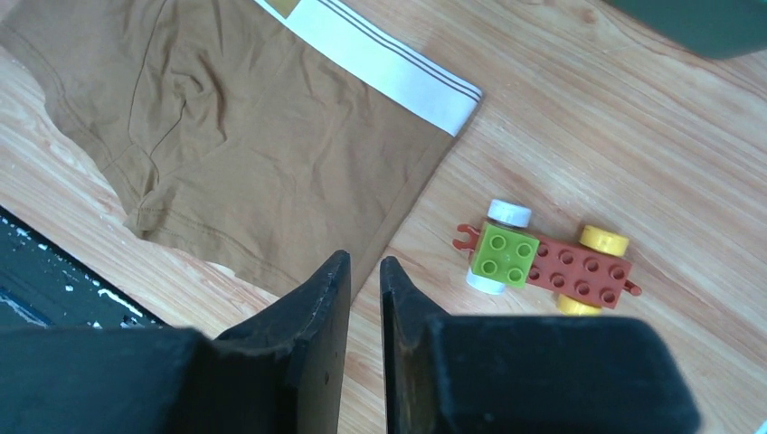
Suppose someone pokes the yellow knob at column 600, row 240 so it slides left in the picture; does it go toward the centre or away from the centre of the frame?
toward the centre

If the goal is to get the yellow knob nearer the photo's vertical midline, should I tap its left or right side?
right

